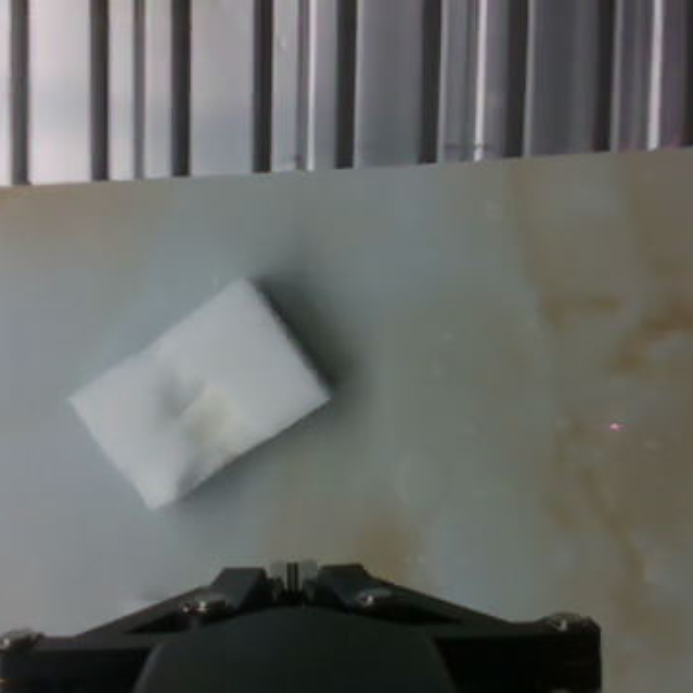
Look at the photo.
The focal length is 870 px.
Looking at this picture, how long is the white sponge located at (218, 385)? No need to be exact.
My estimate is 0.10 m.
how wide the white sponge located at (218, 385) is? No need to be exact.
Maybe 0.06 m.
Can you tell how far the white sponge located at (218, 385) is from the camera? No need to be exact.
0.40 m from the camera.
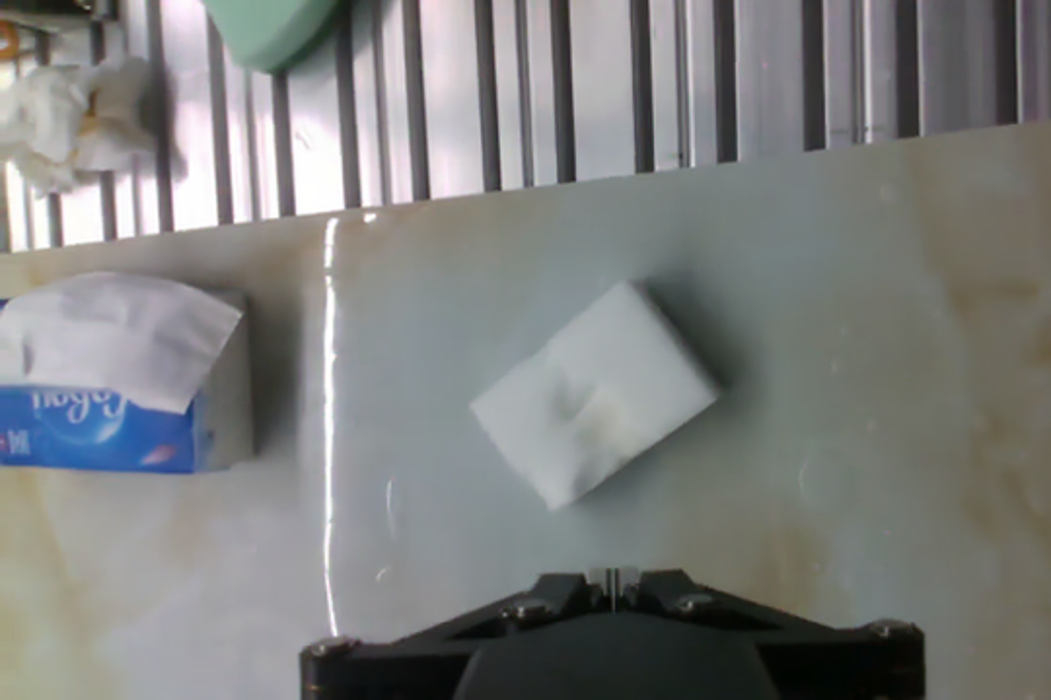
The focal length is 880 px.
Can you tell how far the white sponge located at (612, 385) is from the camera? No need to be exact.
0.40 m from the camera.
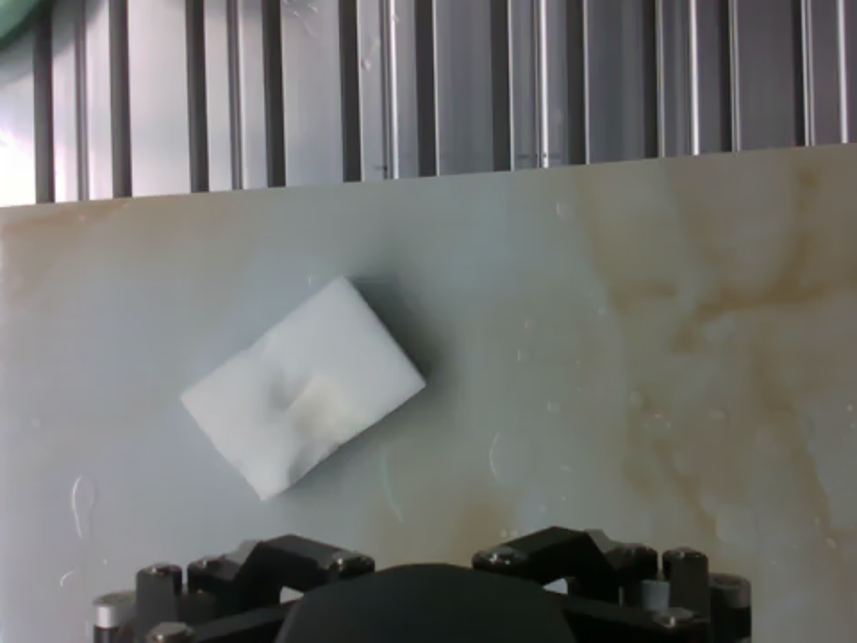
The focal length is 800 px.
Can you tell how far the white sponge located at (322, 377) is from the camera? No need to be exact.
0.40 m from the camera.
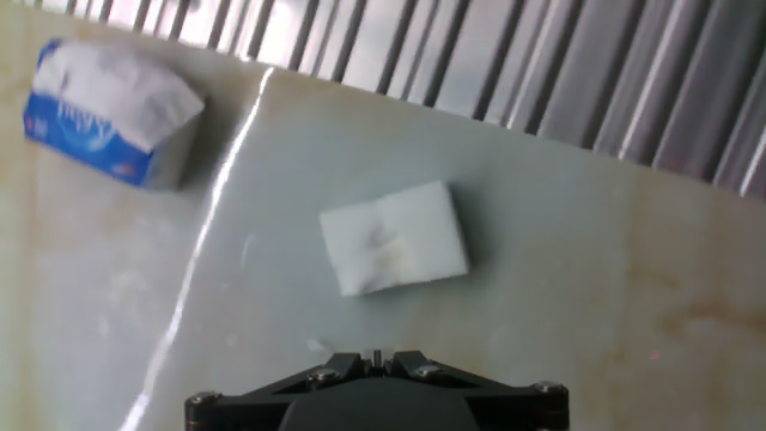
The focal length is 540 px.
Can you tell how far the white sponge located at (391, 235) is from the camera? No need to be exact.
0.40 m from the camera.
